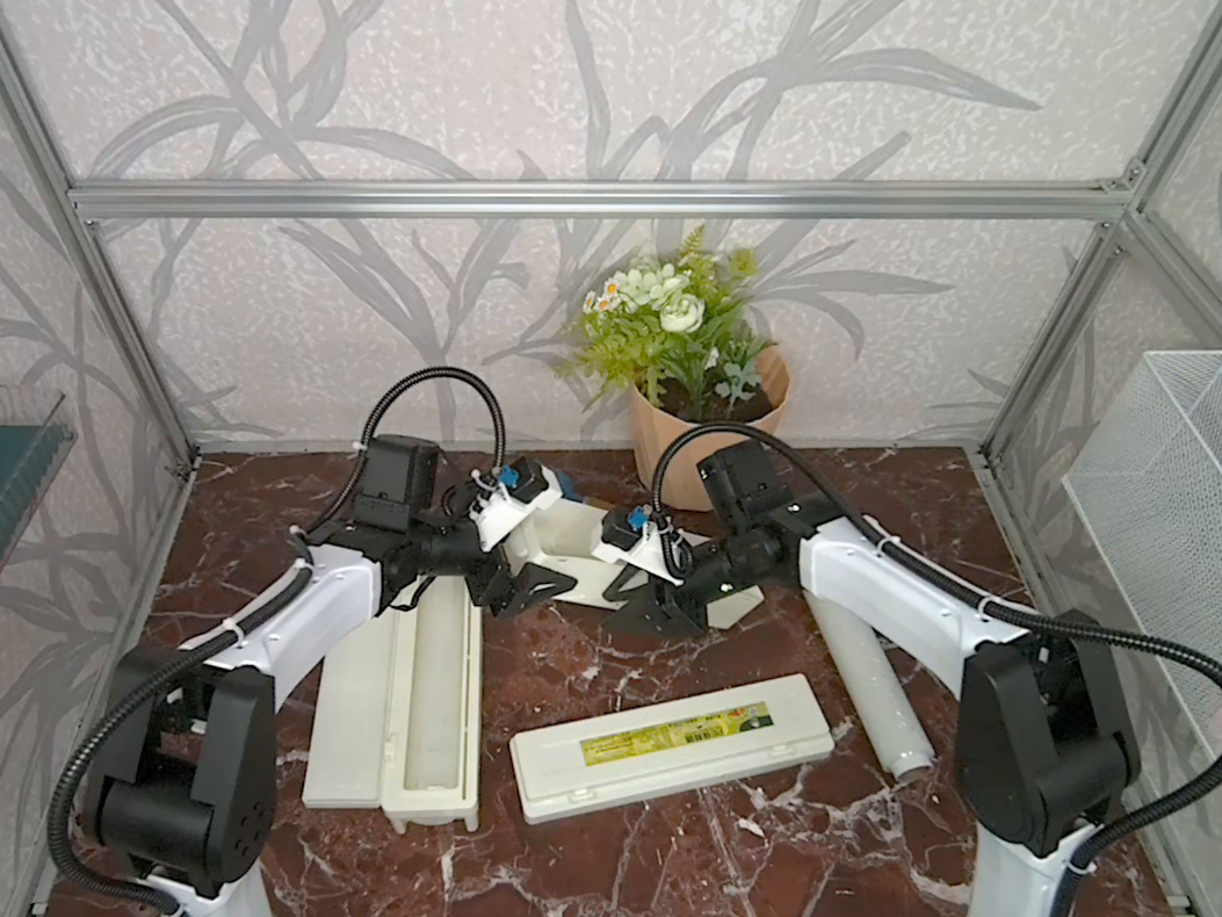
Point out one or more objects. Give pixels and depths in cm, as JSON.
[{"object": "right cream dispenser lid", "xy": [708, 738], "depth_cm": 91.4}, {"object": "green artificial plant", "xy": [688, 326], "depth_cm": 93.7}, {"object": "green folded cloth", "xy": [14, 462], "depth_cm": 71.4}]
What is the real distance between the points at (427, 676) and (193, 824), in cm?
43.4
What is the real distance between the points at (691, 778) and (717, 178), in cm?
66.5
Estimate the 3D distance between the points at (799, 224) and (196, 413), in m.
0.85
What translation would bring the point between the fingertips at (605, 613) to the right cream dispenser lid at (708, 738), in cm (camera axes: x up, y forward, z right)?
-13.8, 3.6, 11.3
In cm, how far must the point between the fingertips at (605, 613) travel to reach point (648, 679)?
15.9
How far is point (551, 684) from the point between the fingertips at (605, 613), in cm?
16.0
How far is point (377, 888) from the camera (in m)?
0.85
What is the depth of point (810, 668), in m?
1.00
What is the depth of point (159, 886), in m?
0.52
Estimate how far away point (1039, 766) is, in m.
0.51
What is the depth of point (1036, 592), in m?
1.10
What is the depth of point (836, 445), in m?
1.25
